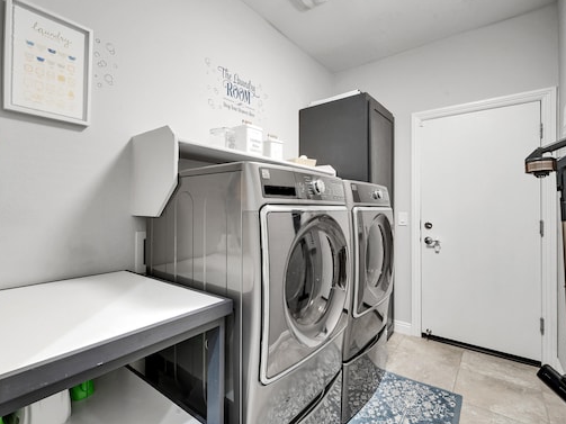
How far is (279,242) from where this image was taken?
1.13 metres

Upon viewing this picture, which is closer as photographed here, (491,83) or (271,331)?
(271,331)

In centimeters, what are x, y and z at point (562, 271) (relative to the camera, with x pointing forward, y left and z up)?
(244, -210, -45)

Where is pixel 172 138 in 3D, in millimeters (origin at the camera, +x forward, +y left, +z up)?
(1268, 489, 322)

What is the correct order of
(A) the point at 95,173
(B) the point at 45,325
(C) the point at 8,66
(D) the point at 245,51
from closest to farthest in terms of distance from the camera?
(B) the point at 45,325, (C) the point at 8,66, (A) the point at 95,173, (D) the point at 245,51

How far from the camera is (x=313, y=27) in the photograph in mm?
2653

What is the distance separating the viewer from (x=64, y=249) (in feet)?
4.20

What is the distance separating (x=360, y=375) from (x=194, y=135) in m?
1.83

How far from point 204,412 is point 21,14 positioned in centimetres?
174

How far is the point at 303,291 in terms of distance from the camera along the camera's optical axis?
1.45 metres

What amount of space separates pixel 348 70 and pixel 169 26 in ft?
7.63

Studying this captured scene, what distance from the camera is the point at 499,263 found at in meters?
2.74

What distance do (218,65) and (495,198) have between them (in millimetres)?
2570

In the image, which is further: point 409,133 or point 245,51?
point 409,133

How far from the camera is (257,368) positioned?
3.46 feet

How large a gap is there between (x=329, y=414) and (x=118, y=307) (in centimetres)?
118

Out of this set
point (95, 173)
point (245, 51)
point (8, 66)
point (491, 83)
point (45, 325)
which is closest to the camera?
point (45, 325)

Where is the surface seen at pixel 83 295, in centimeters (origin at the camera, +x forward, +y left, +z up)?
(106, 74, -31)

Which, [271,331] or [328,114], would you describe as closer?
[271,331]

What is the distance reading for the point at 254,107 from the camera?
2.43m

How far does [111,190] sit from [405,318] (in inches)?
116

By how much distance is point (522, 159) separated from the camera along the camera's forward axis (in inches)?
104

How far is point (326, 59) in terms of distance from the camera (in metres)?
3.23
